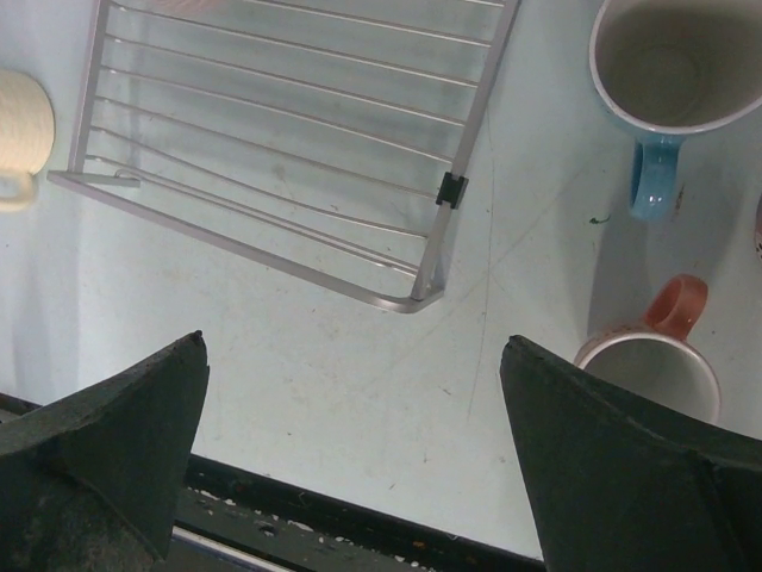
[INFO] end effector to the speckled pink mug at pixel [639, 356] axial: 9.2 cm
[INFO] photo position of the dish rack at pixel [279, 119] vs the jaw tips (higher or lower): higher
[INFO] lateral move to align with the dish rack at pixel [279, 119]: 6.1 cm left
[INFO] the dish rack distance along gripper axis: 27.8 cm
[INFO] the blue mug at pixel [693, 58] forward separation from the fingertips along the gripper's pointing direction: 20.4 cm
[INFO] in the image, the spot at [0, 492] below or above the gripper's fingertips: below
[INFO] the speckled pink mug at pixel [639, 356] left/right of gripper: right
